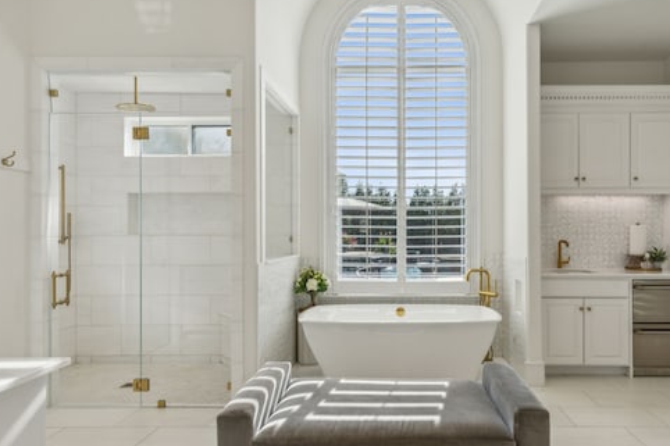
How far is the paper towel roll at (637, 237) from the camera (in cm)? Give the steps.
Endpoints: (638, 223), (637, 255)
Actual size: about 28.3 cm
Size in pixels = sqrt((638 - 637)^2 + (255 - 223)^2) = 32 px
Focal length: about 640 px
Depth = focal length * actual size / size in pixels = 640 * 28.3 / 32 = 566.0 cm
